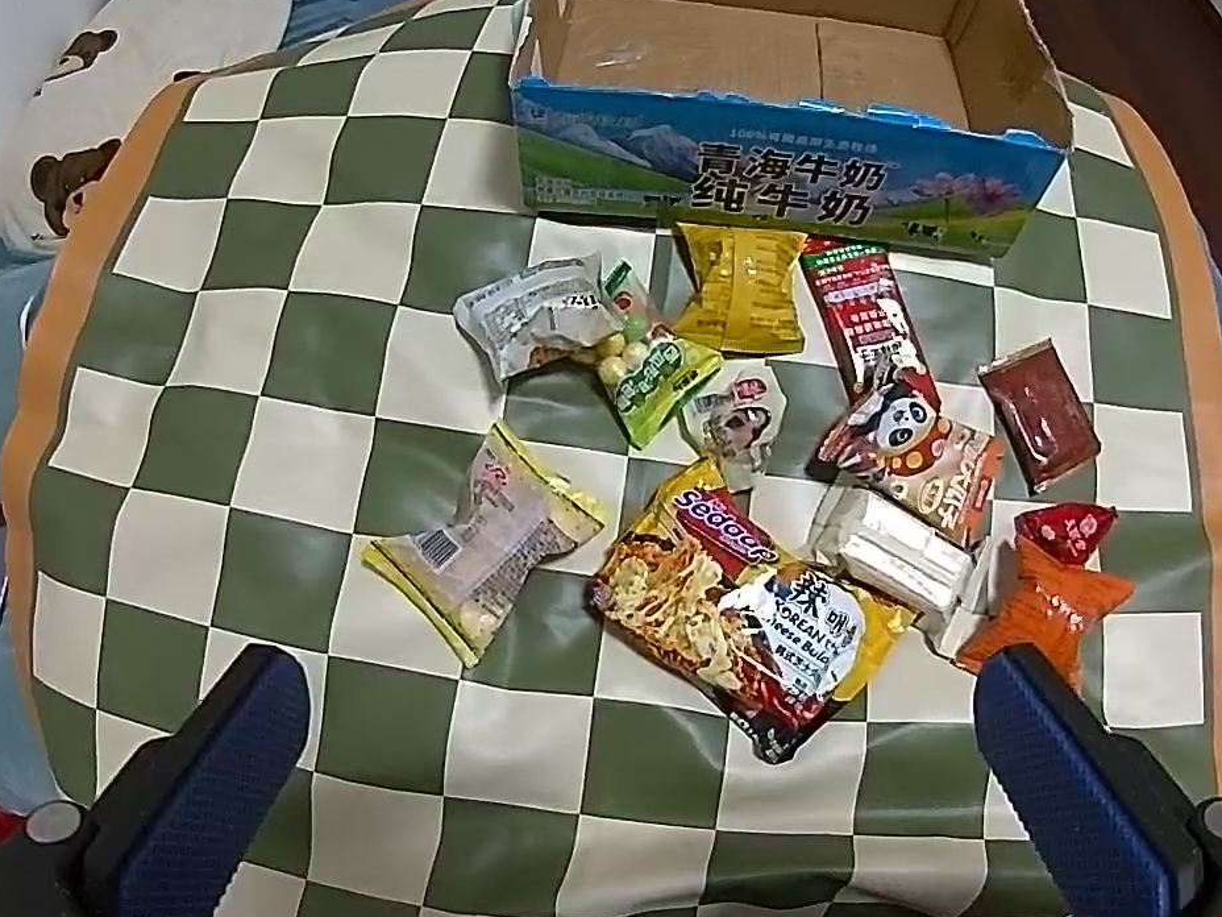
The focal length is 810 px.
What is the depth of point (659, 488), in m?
0.455
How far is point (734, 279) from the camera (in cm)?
47.2
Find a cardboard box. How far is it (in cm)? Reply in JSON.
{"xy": [718, 55], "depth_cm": 57.2}
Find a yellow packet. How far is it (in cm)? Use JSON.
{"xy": [740, 306], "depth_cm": 47.1}
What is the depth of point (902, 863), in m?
0.368
